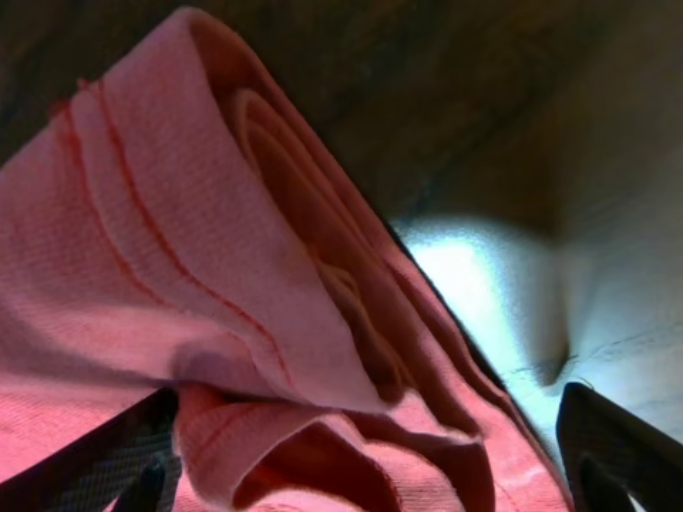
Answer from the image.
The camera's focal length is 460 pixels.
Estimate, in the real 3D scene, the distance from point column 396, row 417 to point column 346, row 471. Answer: ~0.8 inches
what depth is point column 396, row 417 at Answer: ~3.6 inches
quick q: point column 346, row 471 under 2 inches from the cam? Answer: no
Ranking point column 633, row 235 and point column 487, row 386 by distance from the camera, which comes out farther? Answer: point column 487, row 386
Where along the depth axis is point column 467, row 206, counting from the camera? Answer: ~2.8 inches
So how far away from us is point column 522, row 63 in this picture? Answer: ~2.3 inches
